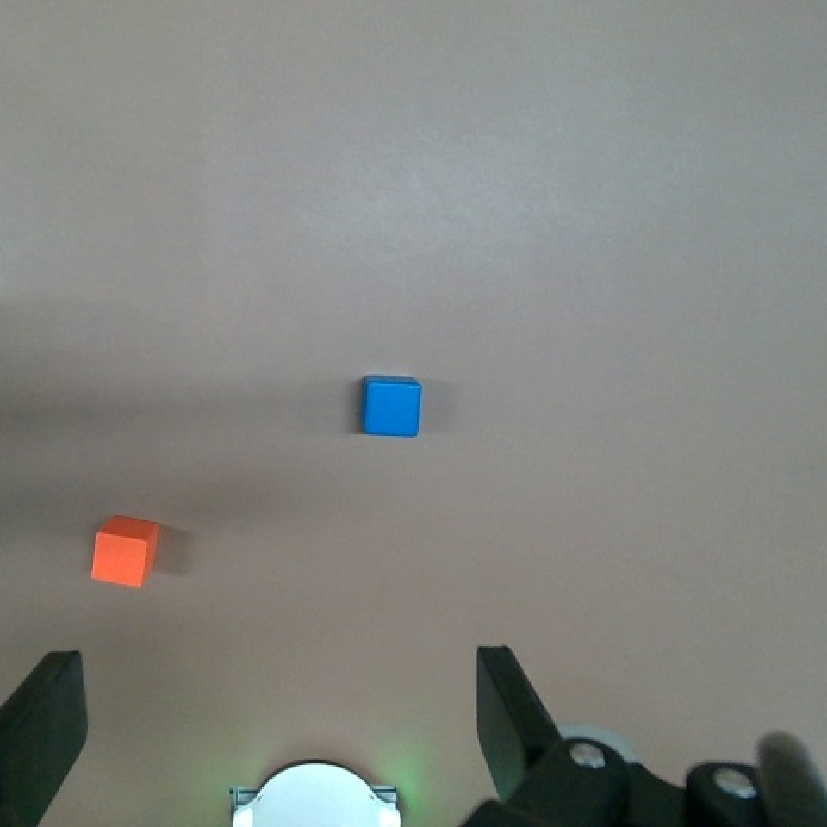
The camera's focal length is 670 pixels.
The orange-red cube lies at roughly 641 millimetres from the camera.
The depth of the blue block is 609 millimetres.
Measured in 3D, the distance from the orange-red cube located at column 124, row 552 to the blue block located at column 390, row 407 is 290 millimetres.
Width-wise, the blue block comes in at 53 millimetres.
